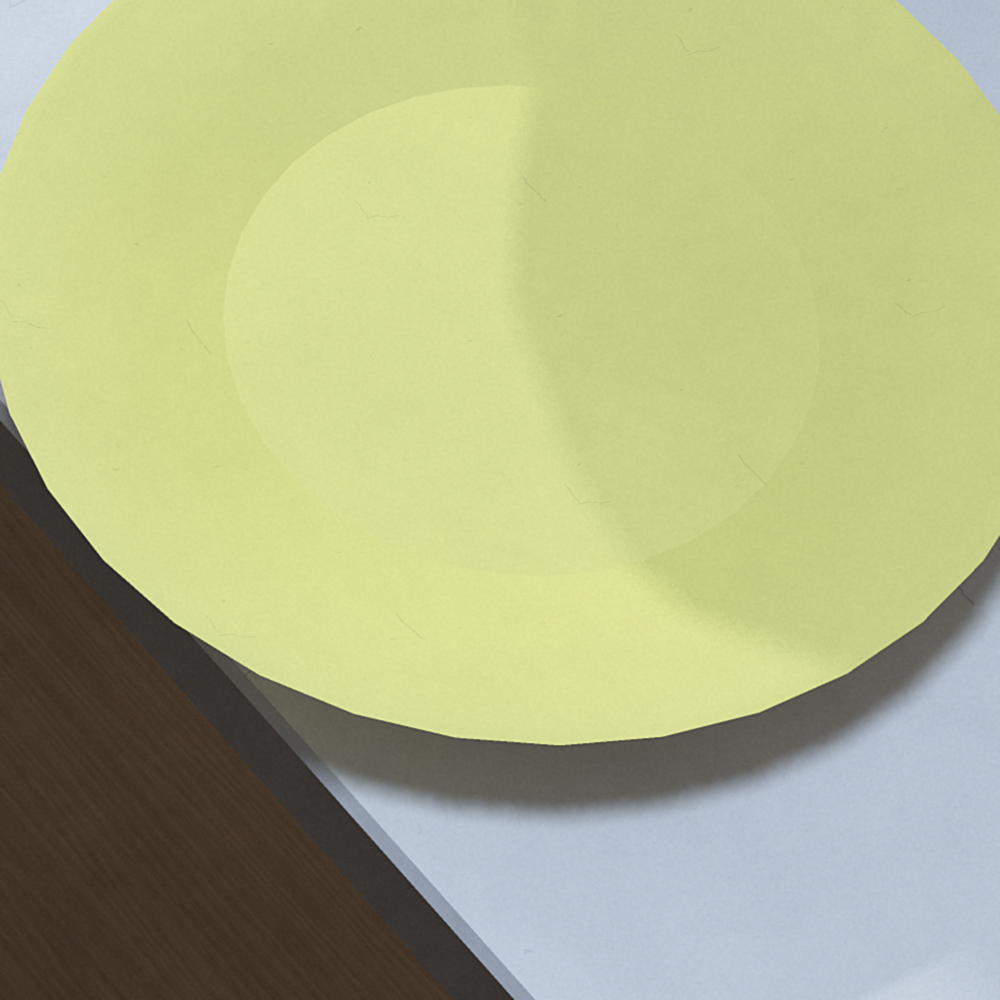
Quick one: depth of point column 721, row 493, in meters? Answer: 0.521 m
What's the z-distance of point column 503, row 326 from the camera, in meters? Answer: 0.537 m
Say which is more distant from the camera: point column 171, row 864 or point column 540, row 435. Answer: point column 171, row 864
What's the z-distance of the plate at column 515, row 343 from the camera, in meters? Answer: 0.535 m
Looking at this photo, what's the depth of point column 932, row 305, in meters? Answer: 0.536 m
